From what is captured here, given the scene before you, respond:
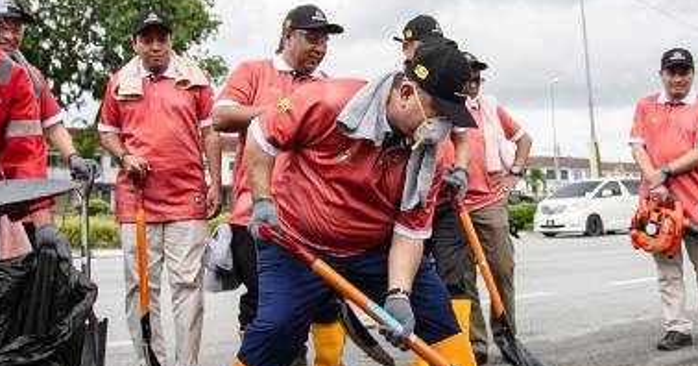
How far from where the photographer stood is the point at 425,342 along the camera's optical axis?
351 cm

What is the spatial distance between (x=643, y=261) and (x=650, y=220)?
8.06 meters

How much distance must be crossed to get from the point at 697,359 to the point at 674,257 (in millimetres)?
832

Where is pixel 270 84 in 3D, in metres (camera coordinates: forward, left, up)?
(4.58, 0.45, 0.57)

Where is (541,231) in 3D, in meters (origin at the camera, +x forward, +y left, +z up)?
(22.93, -5.39, -1.37)

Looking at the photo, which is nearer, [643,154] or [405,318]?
[405,318]

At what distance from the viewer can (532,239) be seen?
2207 cm

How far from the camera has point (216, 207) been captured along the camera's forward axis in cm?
485

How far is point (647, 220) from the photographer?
5726 mm

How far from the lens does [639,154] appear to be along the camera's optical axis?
6126mm

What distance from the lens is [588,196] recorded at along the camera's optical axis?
22.5 meters

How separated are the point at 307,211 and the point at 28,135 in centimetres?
121

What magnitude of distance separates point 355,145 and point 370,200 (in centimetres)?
28

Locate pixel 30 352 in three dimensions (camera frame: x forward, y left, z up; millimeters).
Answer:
(2400, 972, -516)

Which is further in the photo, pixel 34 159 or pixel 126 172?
pixel 126 172

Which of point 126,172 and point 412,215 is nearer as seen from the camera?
point 412,215

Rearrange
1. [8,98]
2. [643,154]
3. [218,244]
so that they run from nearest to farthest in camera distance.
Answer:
[8,98]
[218,244]
[643,154]

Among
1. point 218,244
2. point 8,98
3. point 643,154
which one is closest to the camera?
point 8,98

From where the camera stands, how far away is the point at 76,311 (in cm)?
256

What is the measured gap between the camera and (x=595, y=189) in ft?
74.0

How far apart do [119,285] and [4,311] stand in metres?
8.05

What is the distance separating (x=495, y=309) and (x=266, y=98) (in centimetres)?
182

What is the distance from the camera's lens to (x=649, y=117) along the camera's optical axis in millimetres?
6170
